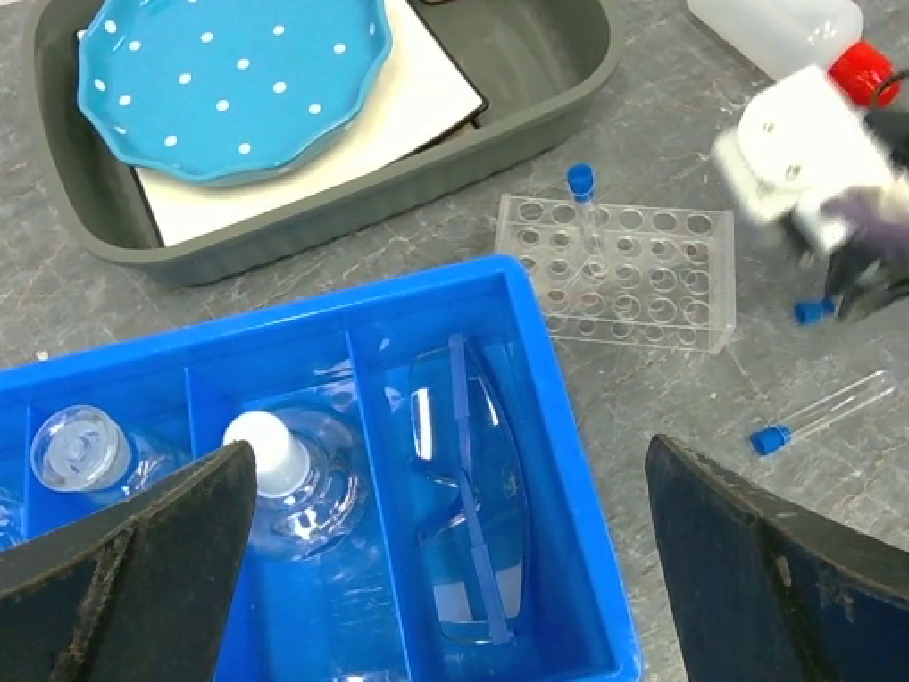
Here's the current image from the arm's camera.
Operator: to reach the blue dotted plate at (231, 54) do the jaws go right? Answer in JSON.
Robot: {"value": false}
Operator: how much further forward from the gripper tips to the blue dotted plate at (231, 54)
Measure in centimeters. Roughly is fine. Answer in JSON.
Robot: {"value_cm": 36}
